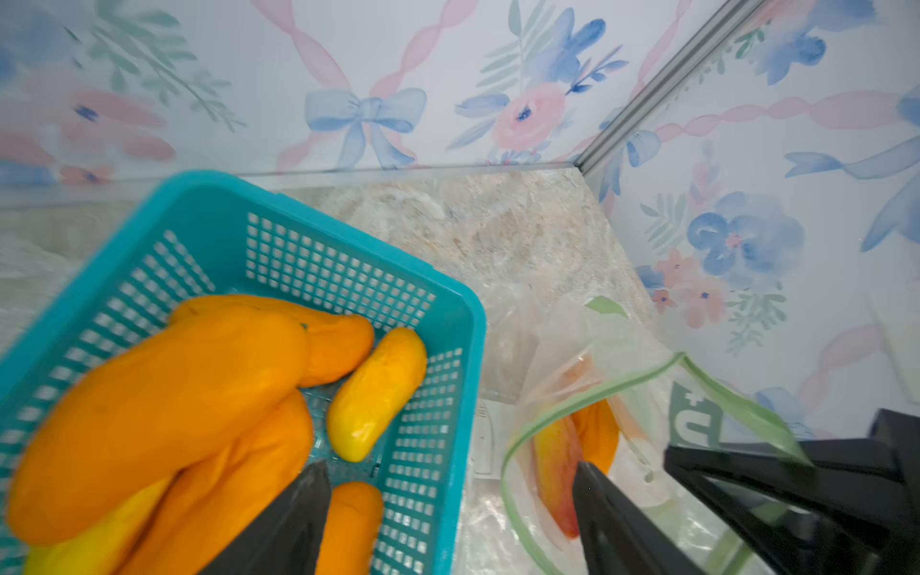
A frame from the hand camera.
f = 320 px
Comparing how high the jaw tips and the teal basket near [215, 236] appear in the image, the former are lower.
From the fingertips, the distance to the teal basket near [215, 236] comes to 27.0 cm.
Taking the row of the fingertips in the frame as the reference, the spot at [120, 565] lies below it.
